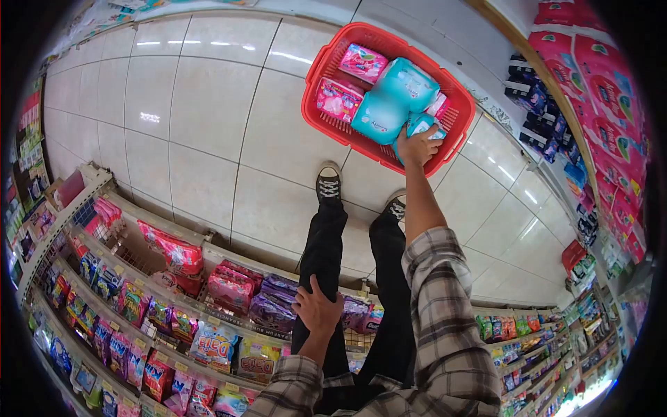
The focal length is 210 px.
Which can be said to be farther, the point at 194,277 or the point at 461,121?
the point at 194,277

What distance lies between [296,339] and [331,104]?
57.7 cm

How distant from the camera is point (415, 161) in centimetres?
42.7

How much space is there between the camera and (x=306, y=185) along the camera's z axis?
82.0cm

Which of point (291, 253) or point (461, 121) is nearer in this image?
point (461, 121)

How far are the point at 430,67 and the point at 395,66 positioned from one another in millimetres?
85

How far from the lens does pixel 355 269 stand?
3.541ft

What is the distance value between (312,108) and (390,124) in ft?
0.63

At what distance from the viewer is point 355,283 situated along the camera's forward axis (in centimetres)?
112.0

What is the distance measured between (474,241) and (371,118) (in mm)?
855

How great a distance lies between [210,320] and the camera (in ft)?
2.12

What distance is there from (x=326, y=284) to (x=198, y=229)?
30.22 inches

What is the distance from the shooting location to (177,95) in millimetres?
573

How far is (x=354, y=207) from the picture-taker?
2.790 feet

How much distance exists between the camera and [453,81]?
14.73 inches

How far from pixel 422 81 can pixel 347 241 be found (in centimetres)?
74.3

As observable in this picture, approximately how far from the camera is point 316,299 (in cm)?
46.7

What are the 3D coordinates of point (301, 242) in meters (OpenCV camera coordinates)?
(-0.148, 0.142, 0.973)

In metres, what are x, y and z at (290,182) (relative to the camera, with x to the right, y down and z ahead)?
(-0.168, -0.113, 0.820)

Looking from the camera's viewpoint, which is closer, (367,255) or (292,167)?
(292,167)

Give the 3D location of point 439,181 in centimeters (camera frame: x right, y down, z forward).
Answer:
(41.2, -11.5, 75.5)

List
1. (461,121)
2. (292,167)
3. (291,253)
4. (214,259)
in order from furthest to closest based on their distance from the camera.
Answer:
1. (291,253)
2. (214,259)
3. (292,167)
4. (461,121)

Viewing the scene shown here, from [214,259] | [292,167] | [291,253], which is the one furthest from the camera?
[291,253]
